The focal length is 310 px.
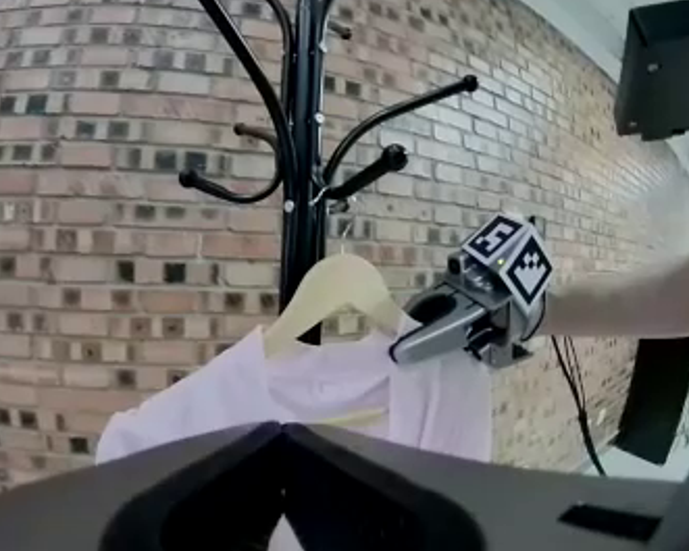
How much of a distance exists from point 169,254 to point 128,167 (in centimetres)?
20.7

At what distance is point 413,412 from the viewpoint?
0.320m

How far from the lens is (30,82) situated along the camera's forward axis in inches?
15.50

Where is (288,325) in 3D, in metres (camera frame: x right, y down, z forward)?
(-0.048, 0.044, 0.270)

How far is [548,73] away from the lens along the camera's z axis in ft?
4.379

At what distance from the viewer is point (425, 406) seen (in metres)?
0.327

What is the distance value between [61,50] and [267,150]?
54.8 cm

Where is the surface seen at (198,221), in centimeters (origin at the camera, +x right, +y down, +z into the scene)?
(-30.3, -11.4, 60.2)

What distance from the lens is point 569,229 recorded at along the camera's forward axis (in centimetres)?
142.7

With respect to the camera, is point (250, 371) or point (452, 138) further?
point (452, 138)

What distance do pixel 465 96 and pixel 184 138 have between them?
992mm

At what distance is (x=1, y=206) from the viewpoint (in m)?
0.394

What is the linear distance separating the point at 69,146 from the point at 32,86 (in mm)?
189

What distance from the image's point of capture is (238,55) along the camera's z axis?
0.785ft

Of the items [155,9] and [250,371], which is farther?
[155,9]

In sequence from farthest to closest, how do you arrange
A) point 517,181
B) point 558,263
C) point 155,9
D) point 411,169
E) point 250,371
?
point 558,263 → point 517,181 → point 411,169 → point 155,9 → point 250,371

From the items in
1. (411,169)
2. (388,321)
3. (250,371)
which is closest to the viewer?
(250,371)

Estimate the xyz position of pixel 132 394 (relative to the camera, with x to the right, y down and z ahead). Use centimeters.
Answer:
(-44.3, 26.5, 55.4)

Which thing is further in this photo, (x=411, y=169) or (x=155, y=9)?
(x=411, y=169)

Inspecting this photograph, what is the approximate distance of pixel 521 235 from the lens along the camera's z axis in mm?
292

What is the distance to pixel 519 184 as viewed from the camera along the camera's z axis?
3.977 feet

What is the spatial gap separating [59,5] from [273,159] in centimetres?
68.1

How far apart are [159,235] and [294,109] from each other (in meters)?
0.412
